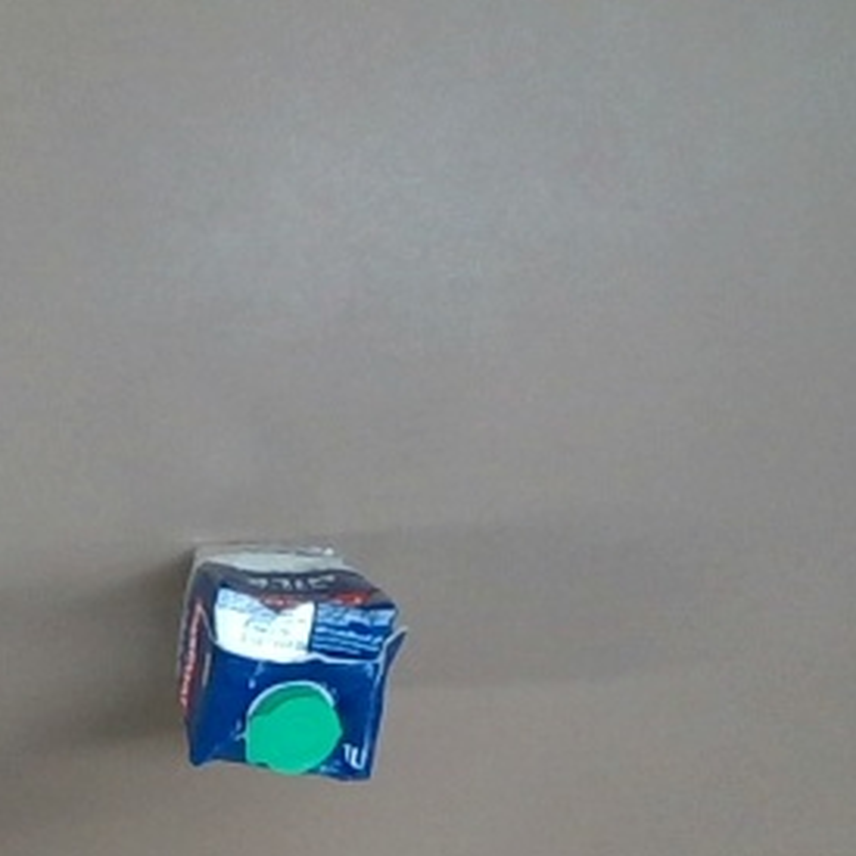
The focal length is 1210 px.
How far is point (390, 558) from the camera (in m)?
0.619
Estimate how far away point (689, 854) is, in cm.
64.9
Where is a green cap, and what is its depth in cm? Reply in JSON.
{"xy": [294, 726], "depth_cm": 42.2}
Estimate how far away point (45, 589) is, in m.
0.614
